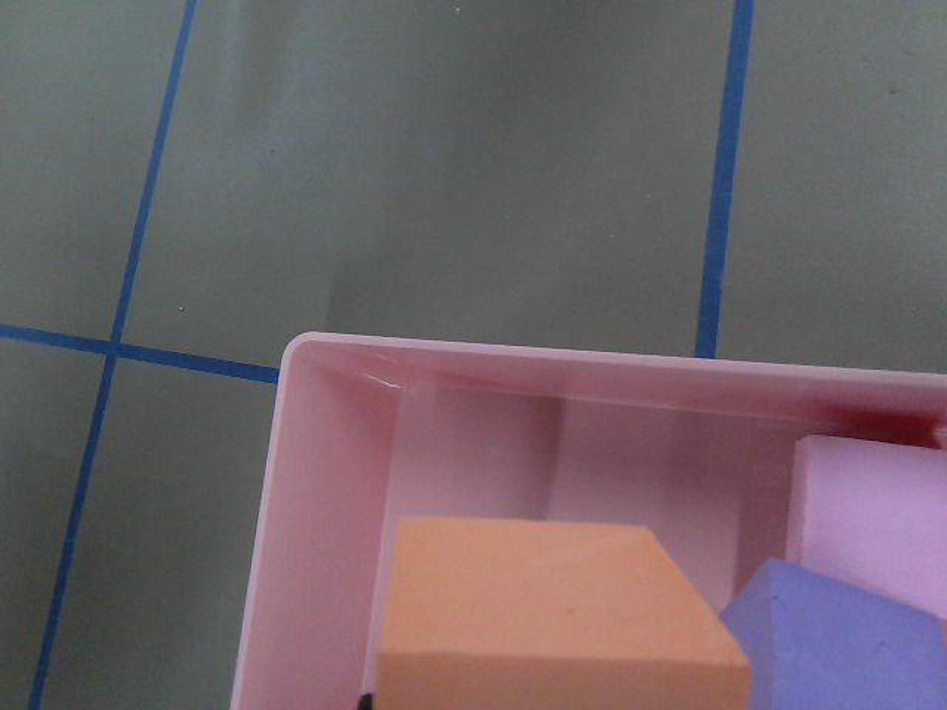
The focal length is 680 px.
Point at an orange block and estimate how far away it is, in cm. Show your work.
Location: (514, 614)
Edges: (386, 613), (713, 613)
Apparent size = 713 - 386 = 327 px
True size ~ 4.9 cm
Distance = focal length * true size / apparent size = 680 * 4.9 / 327 = 10.2 cm
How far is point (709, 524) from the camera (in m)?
0.33
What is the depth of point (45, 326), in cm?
52.5
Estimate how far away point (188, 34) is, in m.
0.52
